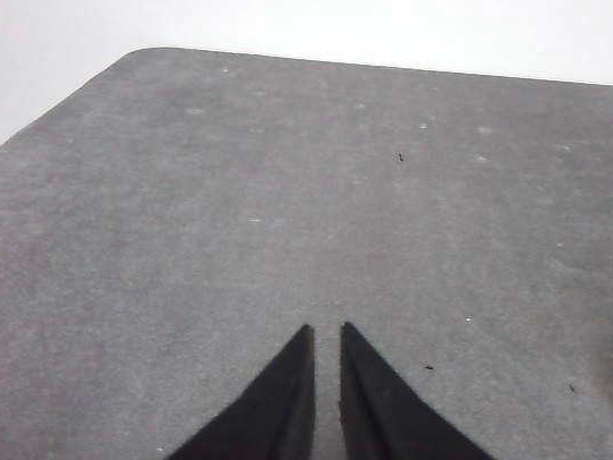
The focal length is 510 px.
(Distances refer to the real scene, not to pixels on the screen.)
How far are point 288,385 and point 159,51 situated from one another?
681 millimetres

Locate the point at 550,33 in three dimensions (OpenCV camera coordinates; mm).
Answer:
(317, -257, 655)

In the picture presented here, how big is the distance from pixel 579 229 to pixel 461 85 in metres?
0.320

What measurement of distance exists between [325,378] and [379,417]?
18.3 centimetres

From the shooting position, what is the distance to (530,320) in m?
0.301

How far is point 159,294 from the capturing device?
0.994 ft

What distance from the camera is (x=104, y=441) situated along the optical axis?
0.227 m

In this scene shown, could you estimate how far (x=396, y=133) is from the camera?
1.679 ft

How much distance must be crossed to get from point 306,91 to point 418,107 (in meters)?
0.131

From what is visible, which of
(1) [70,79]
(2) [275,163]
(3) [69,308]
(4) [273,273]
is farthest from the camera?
(1) [70,79]

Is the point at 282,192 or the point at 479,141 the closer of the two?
the point at 282,192

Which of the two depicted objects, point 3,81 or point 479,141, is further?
point 3,81

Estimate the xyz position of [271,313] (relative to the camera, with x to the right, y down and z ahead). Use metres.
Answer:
(-0.020, 0.047, 0.294)

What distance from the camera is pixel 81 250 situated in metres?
0.332

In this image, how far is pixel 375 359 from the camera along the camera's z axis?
10.2 cm

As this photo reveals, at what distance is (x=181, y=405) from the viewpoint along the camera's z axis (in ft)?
0.796

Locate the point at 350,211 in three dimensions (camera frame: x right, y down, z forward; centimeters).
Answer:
(3.4, -1.4, 38.8)

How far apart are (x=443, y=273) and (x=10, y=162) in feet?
1.135

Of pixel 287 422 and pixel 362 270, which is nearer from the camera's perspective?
pixel 287 422

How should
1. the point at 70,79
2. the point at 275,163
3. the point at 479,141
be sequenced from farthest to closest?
the point at 70,79, the point at 479,141, the point at 275,163

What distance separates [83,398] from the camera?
0.244 metres

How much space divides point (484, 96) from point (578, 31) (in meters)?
0.169

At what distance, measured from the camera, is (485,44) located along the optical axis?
66.8cm
